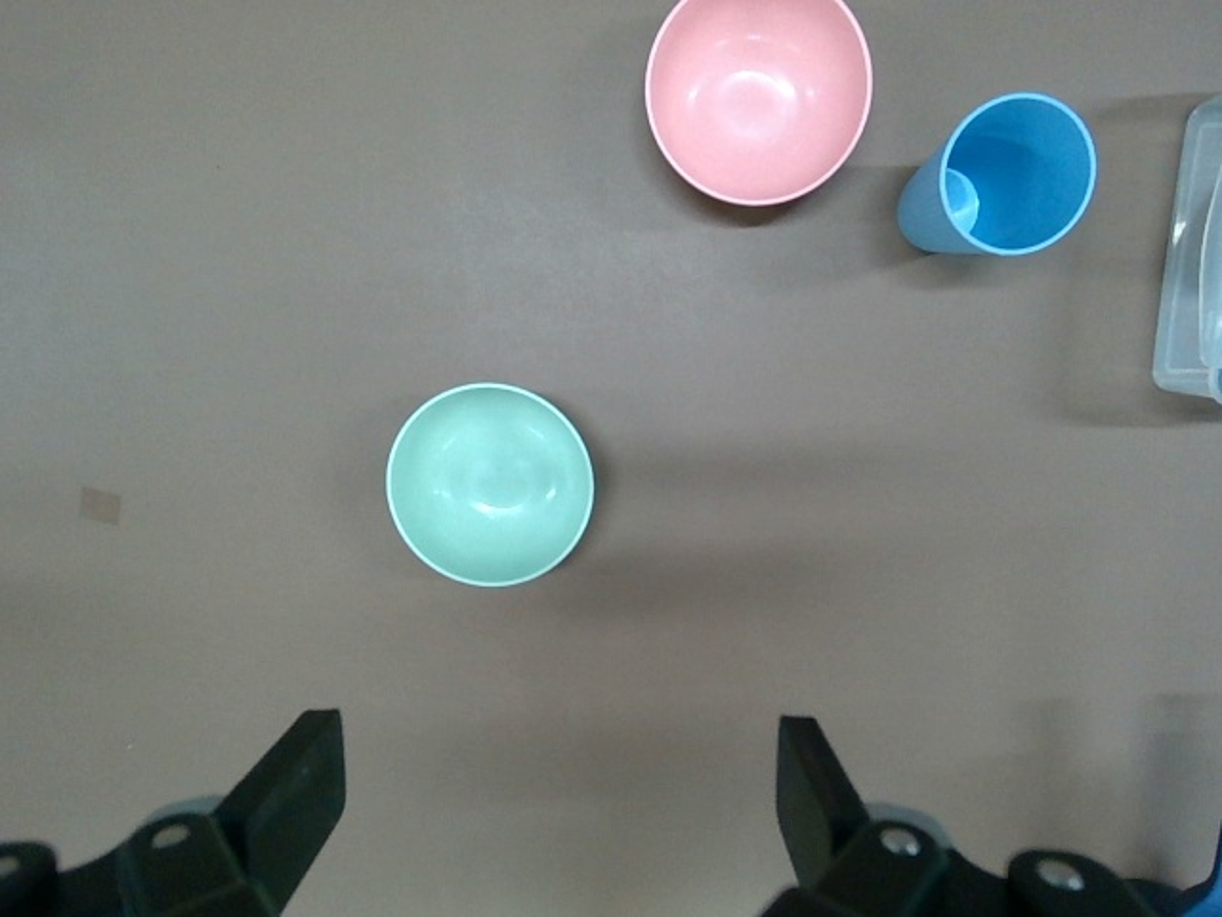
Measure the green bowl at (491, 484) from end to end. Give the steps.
True size ≈ 13.7 cm
Endpoints: (386, 484), (594, 484)
Apparent size = 594 - 386 = 208 px
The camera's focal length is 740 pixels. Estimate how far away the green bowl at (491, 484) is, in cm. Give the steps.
Distance = focal length · true size / apparent size = 740 · 13.7 / 208 = 48.7 cm
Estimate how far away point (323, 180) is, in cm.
50.2
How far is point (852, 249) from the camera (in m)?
0.502
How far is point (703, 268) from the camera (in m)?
0.506
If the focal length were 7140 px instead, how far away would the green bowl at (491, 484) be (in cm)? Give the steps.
Distance = focal length · true size / apparent size = 7140 · 13.7 / 208 = 470.3 cm
